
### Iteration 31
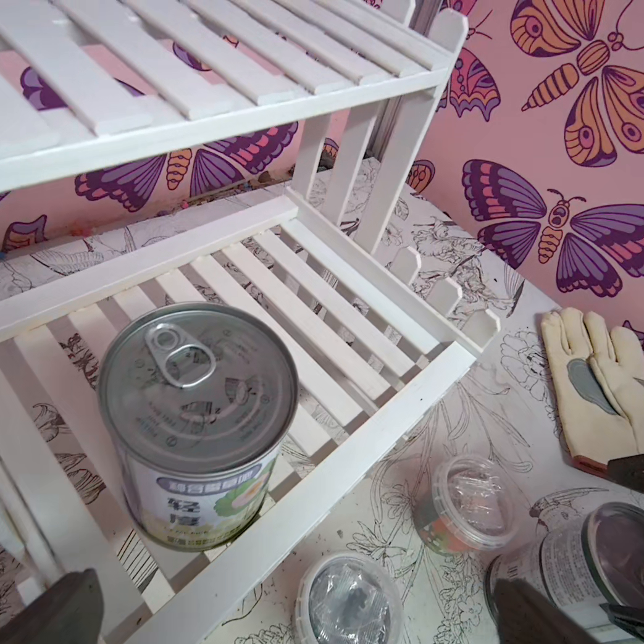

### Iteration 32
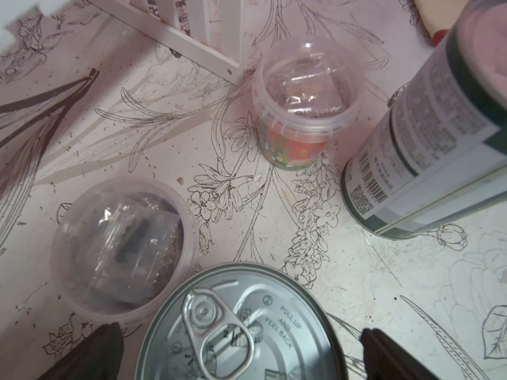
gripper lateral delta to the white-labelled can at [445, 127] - right: 8.1 centimeters
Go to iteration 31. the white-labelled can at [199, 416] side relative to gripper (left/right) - left
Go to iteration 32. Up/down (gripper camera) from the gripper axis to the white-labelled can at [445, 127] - up
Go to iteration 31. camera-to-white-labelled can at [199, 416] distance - 15.2 centimeters
